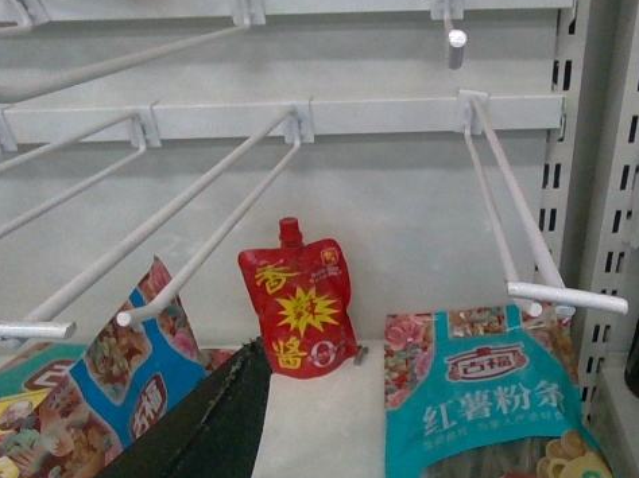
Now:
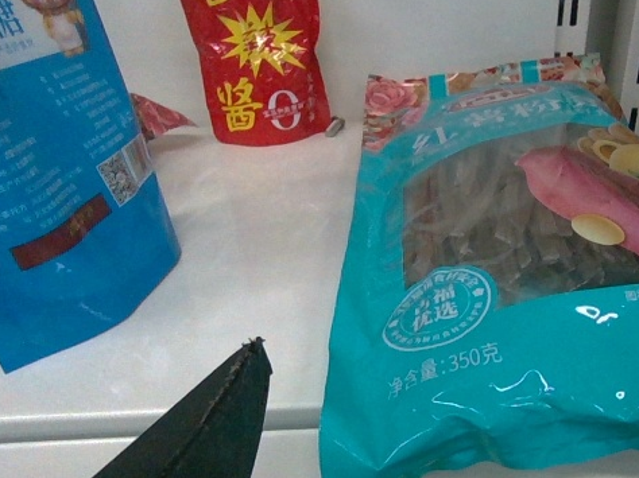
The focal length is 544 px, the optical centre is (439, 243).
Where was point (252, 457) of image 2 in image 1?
on the gripper
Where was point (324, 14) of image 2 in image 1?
[352, 272]
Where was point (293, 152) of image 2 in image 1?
[331, 387]
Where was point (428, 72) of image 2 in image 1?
[432, 307]
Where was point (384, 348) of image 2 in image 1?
out of view
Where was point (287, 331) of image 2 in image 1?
out of view
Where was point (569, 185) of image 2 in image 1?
out of view
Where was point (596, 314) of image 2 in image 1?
out of view
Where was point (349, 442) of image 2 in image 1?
out of view
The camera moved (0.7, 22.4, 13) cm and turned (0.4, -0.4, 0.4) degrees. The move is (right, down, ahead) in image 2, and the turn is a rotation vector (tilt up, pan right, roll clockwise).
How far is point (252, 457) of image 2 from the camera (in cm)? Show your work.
Match in image 1: it moves with the camera, so can't triangulate
Depth by eye: about 9.1 cm
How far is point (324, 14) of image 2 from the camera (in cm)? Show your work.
Match in image 1: (352, 272)
Lens distortion: small
Without the rotation = (352, 272) rotated by (-0.4, 0.4, -0.4) degrees = (356, 276)
Parallax in y = 276 - 14 = 262 px
Pixels from centre = 276 - 243 = 33 px
Depth = (focal length * move down - pixels from centre * move ahead) / parallax = (544 * 22.4 - 33 * 13) / 262 = (12185.6 - 429) / 262 = 11756.6 / 262 = 44.9 cm
